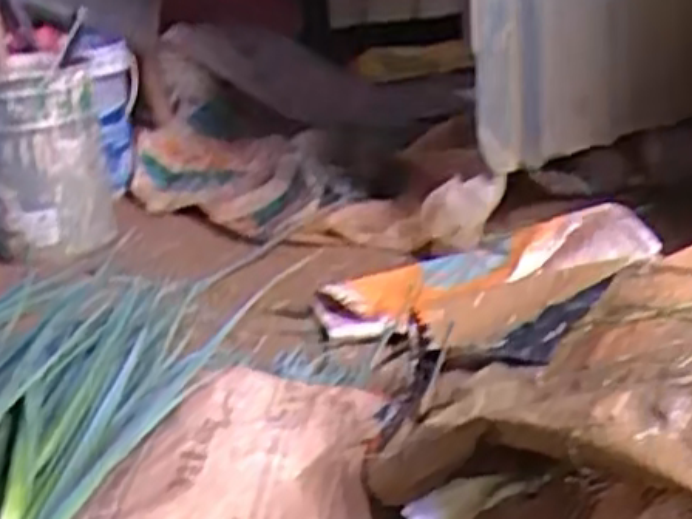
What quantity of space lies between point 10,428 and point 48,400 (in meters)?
0.043

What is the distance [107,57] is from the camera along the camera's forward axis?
6.292 feet

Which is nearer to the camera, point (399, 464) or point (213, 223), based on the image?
point (399, 464)

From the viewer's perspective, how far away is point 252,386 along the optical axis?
104.6 cm

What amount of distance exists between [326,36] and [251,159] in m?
0.329

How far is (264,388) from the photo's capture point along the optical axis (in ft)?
3.436

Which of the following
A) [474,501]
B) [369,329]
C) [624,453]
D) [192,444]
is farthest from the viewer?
[369,329]

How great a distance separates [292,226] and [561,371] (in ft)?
3.525

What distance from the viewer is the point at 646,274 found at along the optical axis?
3.341 feet

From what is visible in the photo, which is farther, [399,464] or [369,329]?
[369,329]

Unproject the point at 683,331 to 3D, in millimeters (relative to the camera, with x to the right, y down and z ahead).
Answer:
(289, 62, 827)

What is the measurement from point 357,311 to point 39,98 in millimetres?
688

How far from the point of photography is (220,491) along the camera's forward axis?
0.821 metres

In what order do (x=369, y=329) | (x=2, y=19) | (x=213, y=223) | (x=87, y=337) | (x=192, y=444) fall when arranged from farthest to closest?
(x=213, y=223) → (x=2, y=19) → (x=369, y=329) → (x=87, y=337) → (x=192, y=444)

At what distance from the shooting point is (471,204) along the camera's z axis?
2042mm

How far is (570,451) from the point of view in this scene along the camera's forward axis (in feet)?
2.145

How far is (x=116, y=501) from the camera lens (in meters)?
0.785

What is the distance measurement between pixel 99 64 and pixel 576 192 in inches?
41.55

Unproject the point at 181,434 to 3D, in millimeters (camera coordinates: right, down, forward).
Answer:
(-152, 162, 887)

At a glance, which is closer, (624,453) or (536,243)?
(624,453)

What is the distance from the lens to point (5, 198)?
1808 millimetres

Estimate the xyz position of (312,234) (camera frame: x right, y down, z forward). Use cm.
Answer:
(-6.5, -5.0, 189.4)

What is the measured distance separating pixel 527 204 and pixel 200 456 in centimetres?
144.7
